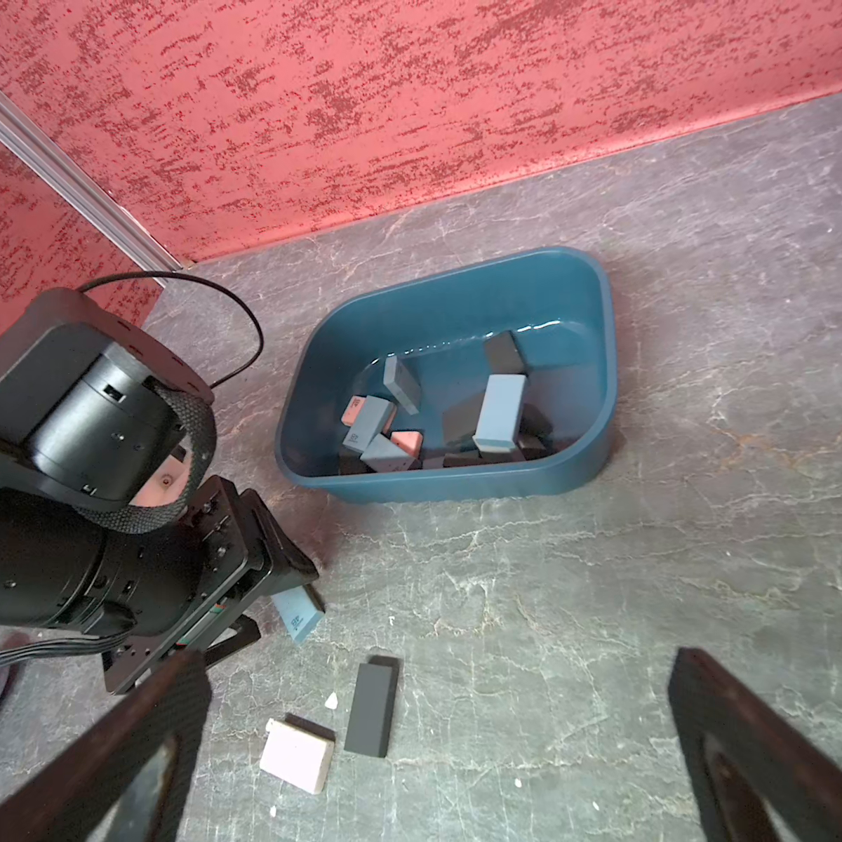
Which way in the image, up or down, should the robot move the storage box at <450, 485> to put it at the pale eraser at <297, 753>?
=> down
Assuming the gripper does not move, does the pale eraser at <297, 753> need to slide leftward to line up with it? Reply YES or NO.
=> NO
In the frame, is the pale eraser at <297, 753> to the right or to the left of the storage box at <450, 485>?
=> left
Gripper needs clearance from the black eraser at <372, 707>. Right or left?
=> right
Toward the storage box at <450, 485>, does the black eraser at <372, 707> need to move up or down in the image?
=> up
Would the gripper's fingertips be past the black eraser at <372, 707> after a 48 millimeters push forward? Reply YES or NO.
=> NO
